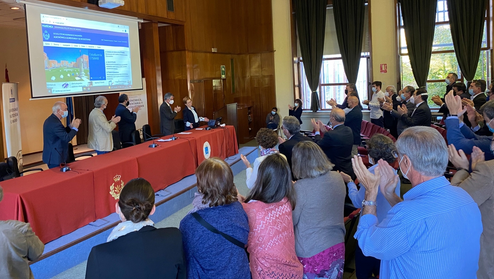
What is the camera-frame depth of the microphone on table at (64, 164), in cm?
430.9
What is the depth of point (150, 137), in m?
5.656
